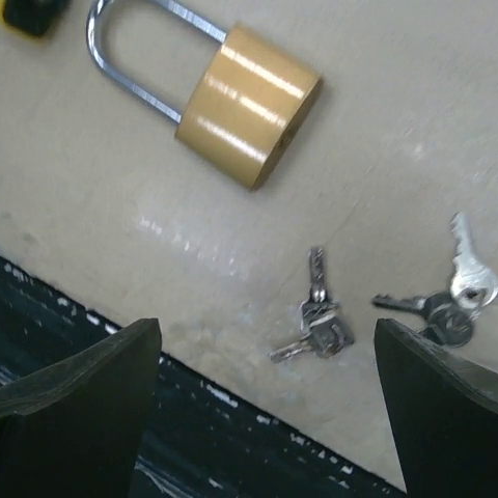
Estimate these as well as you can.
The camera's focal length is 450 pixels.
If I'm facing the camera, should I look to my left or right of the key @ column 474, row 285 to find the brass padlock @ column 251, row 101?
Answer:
right
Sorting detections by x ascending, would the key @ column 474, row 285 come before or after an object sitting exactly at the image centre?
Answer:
after
